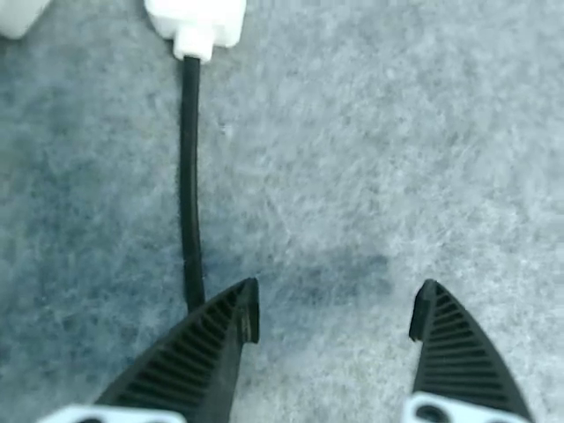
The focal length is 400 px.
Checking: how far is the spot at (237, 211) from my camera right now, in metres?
0.130 m

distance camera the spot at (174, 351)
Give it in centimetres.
8.6 cm

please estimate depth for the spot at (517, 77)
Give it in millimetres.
143 mm

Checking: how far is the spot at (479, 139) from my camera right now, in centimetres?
13.9 cm

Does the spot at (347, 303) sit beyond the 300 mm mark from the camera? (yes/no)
no

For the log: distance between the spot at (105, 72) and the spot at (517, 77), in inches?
5.6 in

